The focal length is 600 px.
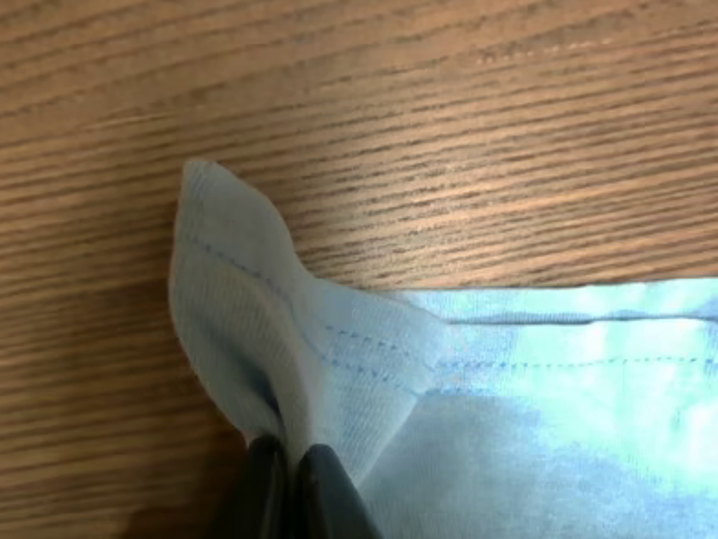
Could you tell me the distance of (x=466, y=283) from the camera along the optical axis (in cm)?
13.7

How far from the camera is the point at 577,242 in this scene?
0.453 ft

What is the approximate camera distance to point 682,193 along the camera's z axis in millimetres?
140

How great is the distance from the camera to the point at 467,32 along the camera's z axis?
0.440ft

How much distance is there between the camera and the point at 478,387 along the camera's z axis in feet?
0.380

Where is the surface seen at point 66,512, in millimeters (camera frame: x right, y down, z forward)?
(-66, 55, 129)

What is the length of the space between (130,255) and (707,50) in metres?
0.136

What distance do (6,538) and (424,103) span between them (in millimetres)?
136

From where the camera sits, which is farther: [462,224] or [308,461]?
[462,224]

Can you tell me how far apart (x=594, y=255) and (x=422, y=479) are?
0.063 metres

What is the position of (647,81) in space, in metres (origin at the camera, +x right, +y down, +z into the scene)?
(0.064, -0.042, 0.138)

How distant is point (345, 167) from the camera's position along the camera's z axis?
0.132 meters

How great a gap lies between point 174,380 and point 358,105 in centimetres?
7.4

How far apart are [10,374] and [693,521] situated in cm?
14.5

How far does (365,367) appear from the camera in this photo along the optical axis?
109 millimetres

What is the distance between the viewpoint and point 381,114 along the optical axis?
13.3cm

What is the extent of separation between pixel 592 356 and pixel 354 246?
5.2cm

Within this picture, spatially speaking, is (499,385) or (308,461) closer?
(308,461)

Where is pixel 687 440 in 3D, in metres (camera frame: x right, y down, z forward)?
(0.062, 0.033, 0.120)

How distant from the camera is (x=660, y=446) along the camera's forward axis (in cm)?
12.0
